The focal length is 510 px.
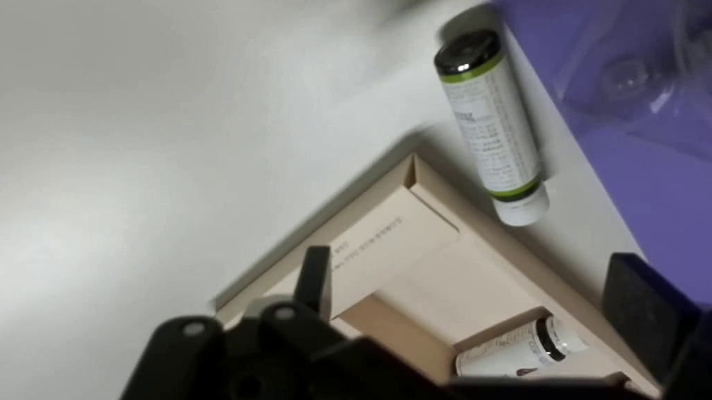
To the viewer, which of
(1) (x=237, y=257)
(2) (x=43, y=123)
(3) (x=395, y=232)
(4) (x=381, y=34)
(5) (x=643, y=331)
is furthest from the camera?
(1) (x=237, y=257)

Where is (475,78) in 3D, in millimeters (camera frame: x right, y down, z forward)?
(43, -43, 182)

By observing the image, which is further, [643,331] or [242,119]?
[242,119]

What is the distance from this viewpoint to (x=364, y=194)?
23.2 cm

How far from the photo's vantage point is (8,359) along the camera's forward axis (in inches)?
16.11

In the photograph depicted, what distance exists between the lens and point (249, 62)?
0.681 ft

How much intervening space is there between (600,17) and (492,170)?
6.7cm

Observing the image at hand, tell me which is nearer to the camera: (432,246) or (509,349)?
(432,246)

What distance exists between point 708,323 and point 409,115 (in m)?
0.13

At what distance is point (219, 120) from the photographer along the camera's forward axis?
0.752 ft

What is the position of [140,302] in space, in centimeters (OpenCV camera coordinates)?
(-13.7, 6.6, 33.1)

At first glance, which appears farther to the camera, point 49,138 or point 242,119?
point 49,138

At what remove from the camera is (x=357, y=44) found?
0.639ft

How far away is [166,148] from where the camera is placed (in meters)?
0.24

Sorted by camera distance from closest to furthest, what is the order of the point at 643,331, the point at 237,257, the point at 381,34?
the point at 643,331
the point at 381,34
the point at 237,257

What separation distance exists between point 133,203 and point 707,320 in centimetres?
25.5

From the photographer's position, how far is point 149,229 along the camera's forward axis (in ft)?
0.93

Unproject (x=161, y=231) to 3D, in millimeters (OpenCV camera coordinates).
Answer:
(-106, 17, 283)

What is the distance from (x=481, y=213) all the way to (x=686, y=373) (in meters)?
0.15

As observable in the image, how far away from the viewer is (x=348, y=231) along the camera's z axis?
0.709 feet

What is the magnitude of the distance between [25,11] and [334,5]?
126 mm

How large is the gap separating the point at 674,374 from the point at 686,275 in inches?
7.34

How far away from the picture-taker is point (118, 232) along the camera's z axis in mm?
290
